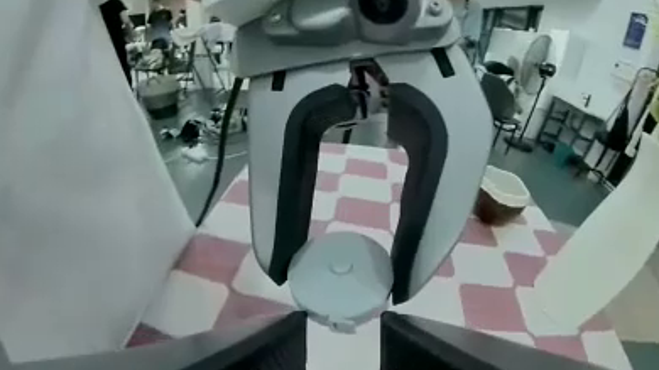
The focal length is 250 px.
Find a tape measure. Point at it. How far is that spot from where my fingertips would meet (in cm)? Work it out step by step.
Where the fingertips would meet: pixel (330, 311), depth ≈ 10.7 cm
Tape measure: pixel (340, 281), depth ≈ 12.1 cm
Forward = object depth − fingertip depth = 12.1 − 10.7 = 1.4 cm
Right of the fingertips ≈ 0.4 cm
Down from the fingertips ≈ -0.9 cm
Distance = √(forward² + right² + down²) = √(1.4² + 0.4² + (-0.9)²) = 1.7 cm
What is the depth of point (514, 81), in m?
2.17
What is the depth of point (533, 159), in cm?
261.0
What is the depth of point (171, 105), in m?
2.49
